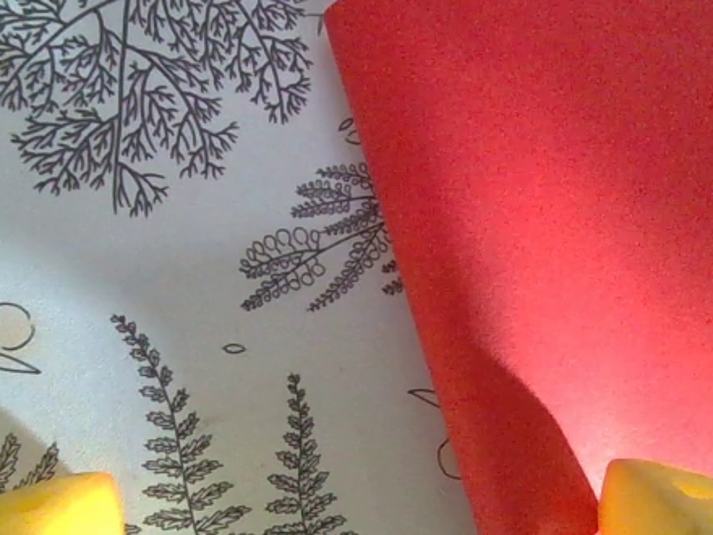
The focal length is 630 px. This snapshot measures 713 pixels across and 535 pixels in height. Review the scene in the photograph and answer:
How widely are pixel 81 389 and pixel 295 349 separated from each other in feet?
0.108

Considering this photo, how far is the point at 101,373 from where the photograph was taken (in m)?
0.095

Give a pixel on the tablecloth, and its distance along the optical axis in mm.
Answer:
(67,201), 95 mm

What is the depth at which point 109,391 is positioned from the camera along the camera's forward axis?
9.5 cm

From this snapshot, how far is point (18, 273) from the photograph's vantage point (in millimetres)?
94

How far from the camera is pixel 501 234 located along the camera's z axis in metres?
0.100

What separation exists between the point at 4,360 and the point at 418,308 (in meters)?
0.063

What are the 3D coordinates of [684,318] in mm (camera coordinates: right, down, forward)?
(56, 9, 107)

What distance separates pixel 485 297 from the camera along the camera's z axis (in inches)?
3.87

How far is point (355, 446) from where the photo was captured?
101 mm

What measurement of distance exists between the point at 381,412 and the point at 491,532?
0.025m

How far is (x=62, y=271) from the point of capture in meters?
0.095

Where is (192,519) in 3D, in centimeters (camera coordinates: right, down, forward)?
(-2.5, 3.9, 9.7)

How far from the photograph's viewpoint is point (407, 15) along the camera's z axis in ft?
0.324

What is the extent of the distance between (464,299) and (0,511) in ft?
0.227
